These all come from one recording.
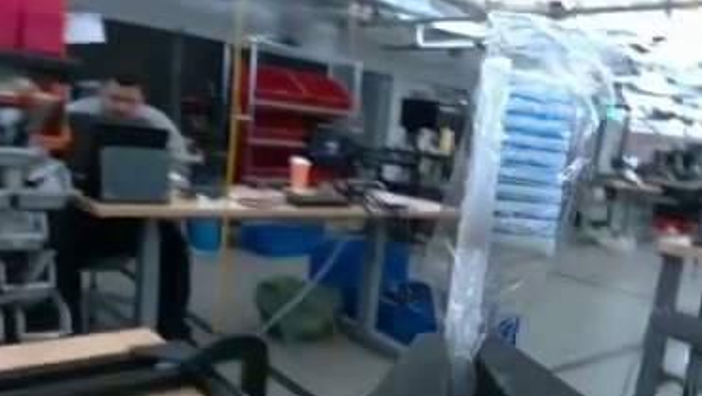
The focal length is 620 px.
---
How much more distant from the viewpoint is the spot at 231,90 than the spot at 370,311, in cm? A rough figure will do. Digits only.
160
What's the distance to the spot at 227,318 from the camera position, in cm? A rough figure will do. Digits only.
310
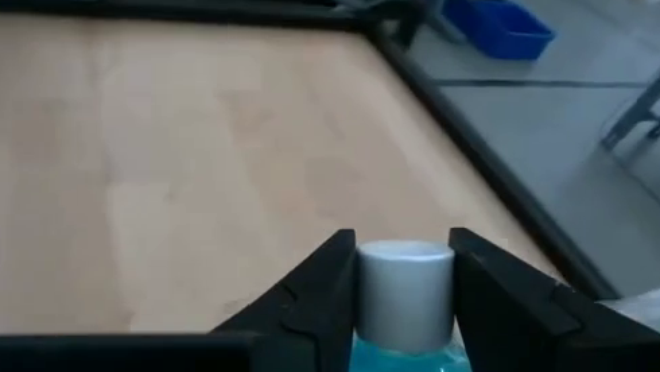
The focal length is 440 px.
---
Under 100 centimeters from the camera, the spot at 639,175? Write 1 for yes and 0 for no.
0
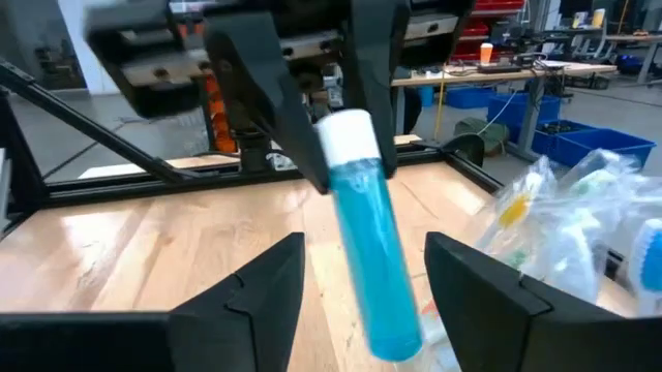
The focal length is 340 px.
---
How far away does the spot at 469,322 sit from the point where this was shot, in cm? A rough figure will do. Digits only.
8
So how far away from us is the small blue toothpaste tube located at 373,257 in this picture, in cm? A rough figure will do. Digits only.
11
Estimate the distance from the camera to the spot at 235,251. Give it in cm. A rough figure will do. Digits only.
42
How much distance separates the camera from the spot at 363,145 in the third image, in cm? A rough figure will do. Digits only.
12
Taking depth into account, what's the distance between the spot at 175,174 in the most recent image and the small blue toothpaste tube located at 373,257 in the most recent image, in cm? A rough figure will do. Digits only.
54
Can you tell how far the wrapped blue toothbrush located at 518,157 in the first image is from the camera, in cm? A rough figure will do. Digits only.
10
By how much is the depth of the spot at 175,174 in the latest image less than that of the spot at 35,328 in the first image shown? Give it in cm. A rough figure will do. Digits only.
151
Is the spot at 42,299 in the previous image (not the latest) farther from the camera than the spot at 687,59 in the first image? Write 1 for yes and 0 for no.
0
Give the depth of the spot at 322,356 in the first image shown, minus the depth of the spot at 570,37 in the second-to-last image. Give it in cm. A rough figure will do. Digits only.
-57
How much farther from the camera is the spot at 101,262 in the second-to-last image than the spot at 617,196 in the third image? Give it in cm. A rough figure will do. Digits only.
10
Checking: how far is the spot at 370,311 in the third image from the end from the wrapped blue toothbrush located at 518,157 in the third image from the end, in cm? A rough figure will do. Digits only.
311
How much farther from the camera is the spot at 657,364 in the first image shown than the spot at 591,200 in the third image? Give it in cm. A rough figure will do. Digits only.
218
